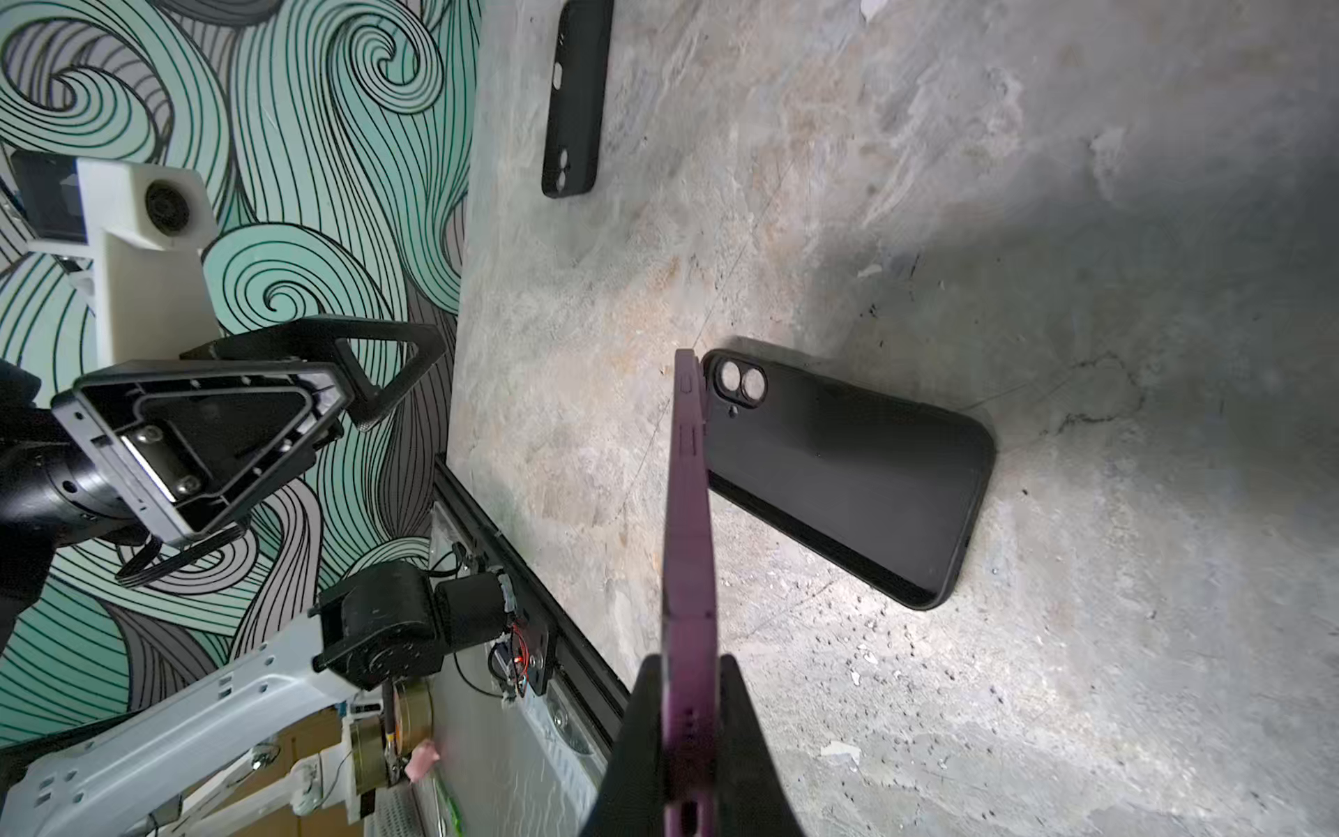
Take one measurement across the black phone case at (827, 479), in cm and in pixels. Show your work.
Physical size ≈ 7.5 cm
Edge pixels: (807, 546), (856, 386)
Size in pixels = √((856 - 807)² + (546 - 386)²) = 167 px
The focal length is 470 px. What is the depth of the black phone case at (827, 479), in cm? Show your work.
Depth = focal length · physical size / size in pixels = 470 · 7.5 / 167 = 21.1 cm
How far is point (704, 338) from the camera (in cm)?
28.5
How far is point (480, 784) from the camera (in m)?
0.558
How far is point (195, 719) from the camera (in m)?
0.338
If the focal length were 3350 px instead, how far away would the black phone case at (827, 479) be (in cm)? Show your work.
Depth = focal length · physical size / size in pixels = 3350 · 7.5 / 167 = 150.4 cm
